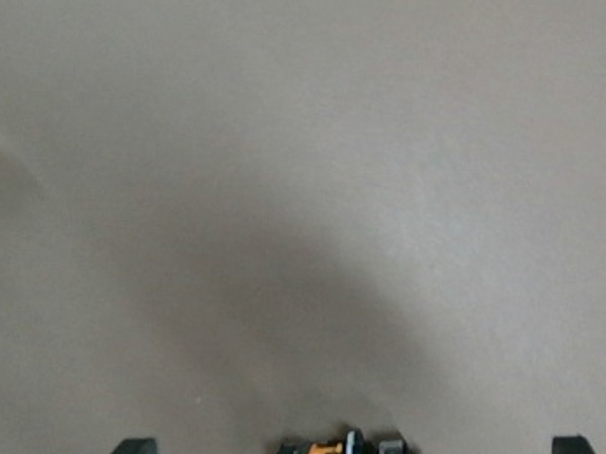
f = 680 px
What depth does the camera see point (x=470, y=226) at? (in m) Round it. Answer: Somewhere near 0.35 m.
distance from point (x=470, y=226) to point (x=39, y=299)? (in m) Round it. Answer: ~0.22 m
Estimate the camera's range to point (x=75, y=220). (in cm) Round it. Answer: Looks like 36 cm.
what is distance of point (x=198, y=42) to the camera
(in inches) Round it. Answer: The camera is 14 in from point (x=198, y=42).
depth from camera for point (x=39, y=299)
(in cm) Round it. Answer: That's 36 cm.
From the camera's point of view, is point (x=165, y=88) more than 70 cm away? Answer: no
